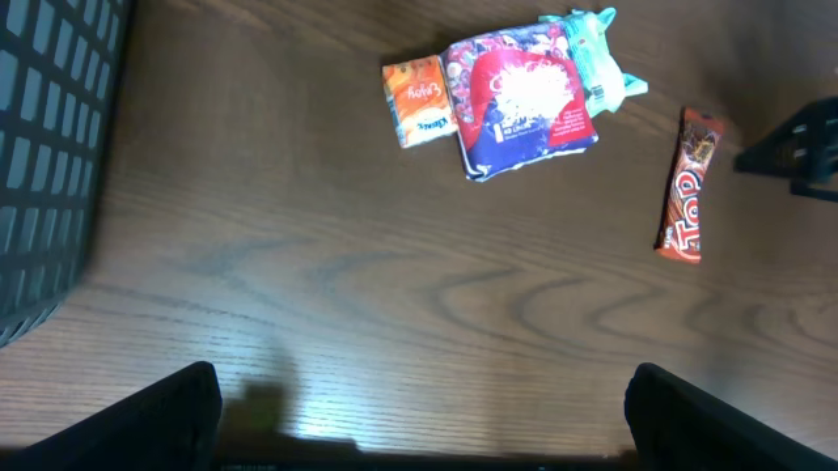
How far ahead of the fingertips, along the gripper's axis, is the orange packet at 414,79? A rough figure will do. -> About 0.34 m
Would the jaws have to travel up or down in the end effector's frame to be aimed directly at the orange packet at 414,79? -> Up
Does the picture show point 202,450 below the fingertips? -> Yes
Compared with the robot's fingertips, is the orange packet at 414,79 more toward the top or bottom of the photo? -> Top
